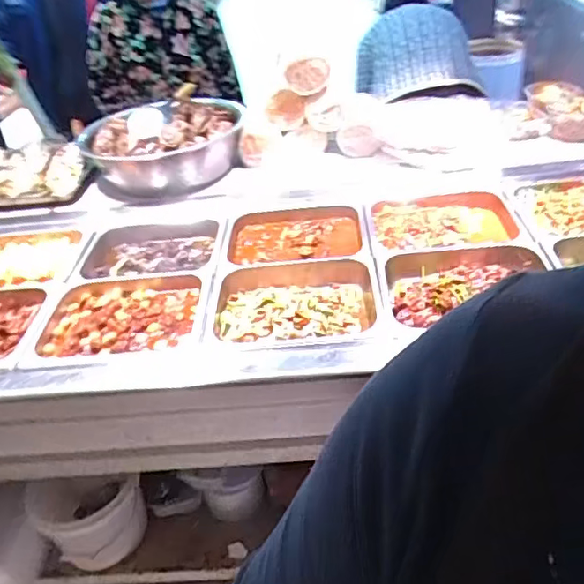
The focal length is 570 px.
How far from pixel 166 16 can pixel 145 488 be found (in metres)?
1.476

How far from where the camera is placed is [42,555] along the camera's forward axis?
123.4 cm

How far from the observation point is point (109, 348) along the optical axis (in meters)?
1.033

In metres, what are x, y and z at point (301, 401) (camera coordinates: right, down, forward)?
(0.015, 0.183, 0.942)

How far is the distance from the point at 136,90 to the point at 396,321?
1.434 m

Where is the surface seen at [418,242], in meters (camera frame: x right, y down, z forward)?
(0.276, -0.109, 1.235)

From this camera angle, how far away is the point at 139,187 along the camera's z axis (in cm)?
149.1

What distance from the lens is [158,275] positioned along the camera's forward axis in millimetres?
1231

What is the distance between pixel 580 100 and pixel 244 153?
0.887m

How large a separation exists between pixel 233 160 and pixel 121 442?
32.45 inches

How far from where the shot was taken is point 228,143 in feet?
4.699

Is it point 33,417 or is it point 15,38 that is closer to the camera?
point 33,417

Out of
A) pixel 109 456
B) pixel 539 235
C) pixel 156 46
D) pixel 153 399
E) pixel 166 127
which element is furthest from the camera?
pixel 156 46

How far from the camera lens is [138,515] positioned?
123.0 cm

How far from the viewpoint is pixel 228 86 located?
7.079 feet

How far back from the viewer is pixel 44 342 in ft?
3.557

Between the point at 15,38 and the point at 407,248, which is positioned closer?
the point at 407,248

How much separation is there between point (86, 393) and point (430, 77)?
4.920 feet

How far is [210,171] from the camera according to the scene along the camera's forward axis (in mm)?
1505

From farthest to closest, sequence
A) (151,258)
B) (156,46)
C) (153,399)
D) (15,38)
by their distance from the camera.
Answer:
(15,38) → (156,46) → (151,258) → (153,399)

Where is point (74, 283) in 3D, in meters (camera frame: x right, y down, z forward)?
(-0.471, -0.018, 1.227)

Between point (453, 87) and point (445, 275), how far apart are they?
96.3 cm

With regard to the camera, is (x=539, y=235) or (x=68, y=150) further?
(x=68, y=150)
